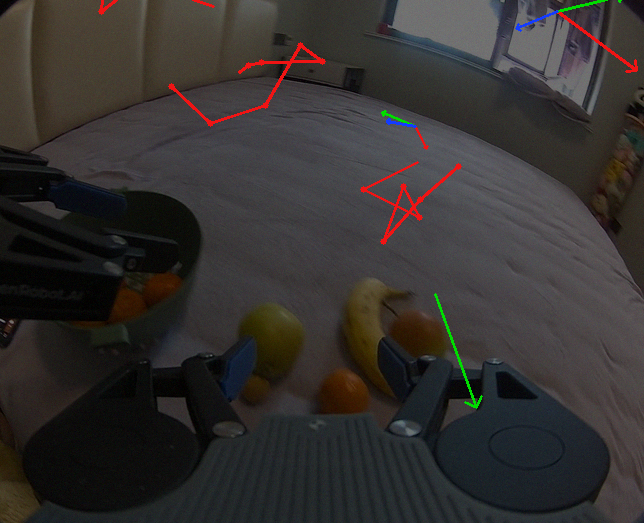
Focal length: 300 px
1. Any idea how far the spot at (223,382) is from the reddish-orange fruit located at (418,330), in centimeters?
22.1 centimetres
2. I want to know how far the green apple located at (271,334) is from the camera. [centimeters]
24.4 centimetres
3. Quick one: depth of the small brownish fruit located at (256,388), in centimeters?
23.6 centimetres
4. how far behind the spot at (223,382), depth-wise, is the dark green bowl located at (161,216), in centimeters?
22.5 centimetres
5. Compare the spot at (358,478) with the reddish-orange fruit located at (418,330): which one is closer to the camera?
the spot at (358,478)
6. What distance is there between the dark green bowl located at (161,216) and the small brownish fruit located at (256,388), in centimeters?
22.5 centimetres
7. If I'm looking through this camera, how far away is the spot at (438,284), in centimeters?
39.2 centimetres
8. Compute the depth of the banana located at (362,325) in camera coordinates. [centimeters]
28.5 centimetres
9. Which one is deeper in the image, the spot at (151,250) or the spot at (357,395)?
the spot at (357,395)
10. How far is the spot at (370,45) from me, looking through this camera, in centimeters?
176.1 centimetres
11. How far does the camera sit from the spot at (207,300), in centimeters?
31.6 centimetres
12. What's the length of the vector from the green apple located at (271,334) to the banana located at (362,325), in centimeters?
9.1 centimetres
